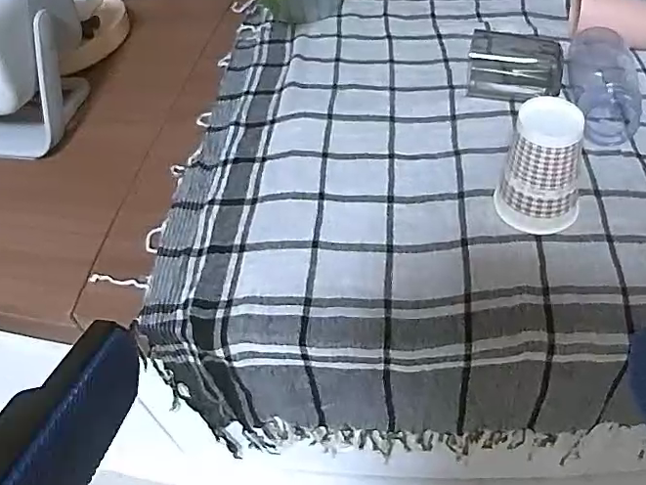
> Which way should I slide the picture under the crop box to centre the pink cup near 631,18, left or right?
left
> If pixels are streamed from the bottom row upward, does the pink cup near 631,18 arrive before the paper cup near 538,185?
no
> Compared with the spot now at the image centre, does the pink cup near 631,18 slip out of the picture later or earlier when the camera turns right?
later
